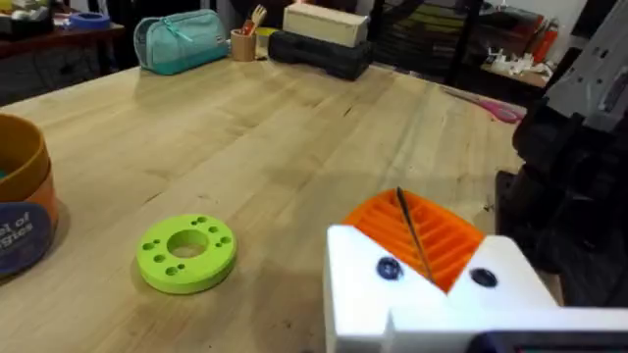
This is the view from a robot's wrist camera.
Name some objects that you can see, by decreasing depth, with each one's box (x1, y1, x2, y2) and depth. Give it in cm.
1. blue tape roll: [69, 13, 111, 29]; 117.7 cm
2. beige box: [283, 3, 368, 47]; 86.6 cm
3. wooden utensil: [243, 5, 267, 35]; 84.4 cm
4. black case: [268, 31, 372, 80]; 84.4 cm
5. wooden cup: [231, 29, 256, 62]; 83.1 cm
6. pink scissors: [441, 86, 524, 124]; 81.6 cm
7. teal pencil case: [133, 9, 229, 75]; 70.6 cm
8. lime green plastic disc: [136, 215, 236, 294]; 35.4 cm
9. orange bowl: [0, 114, 50, 202]; 33.3 cm

